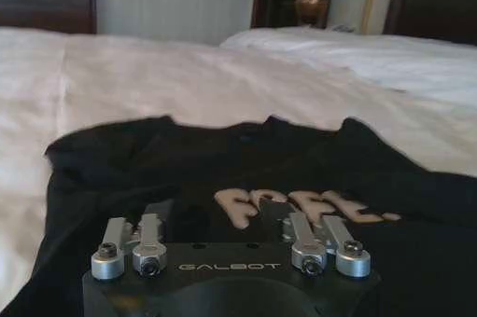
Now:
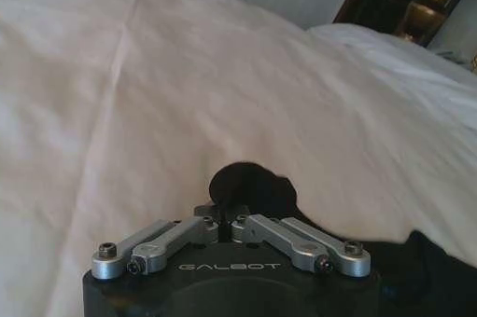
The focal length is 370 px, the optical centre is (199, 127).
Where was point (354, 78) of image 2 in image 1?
[246, 61]
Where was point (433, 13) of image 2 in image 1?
[316, 1]
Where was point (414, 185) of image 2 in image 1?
[282, 103]
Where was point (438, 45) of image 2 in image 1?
[332, 23]
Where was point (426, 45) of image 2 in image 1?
[324, 26]
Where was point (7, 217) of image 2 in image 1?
[24, 149]
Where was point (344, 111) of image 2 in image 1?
[235, 80]
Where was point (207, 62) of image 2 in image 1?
[126, 78]
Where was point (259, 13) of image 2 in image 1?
[169, 44]
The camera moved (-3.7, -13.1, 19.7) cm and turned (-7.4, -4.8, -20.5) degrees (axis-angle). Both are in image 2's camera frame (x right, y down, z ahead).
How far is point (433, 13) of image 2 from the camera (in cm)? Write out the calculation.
In image 1: (316, 1)
Lens distortion: small
Corrected for the turn = (316, 1) rotated by (7.4, 4.8, 20.5) degrees = (406, 0)
Parallax in x = 406 - 433 = -27 px
Pixels from centre = 406 - 199 = 207 px
Depth = (focal length × move right - pixels from centre × move ahead) / parallax = (370 × (-3.7) - 207 × 19.7) / (-27) = (-1369 - 4077.9) / (-27) = -5446.9 / (-27) = 201.7 cm
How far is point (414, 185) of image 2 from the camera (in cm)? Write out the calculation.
In image 1: (282, 103)
Lens distortion: small
Corrected for the turn = (282, 103) rotated by (7.4, 4.8, 20.5) degrees = (328, 92)
Parallax in y = 92 - 185 = -93 px
Pixels from centre = 92 - 127 = -35 px
Depth = (focal length × move down - pixels from centre × move ahead) / parallax = (370 × (-13.1) - (-35) × 19.7) / (-93) = (-4847 - (-689.5)) / (-93) = -4157.5 / (-93) = 44.7 cm
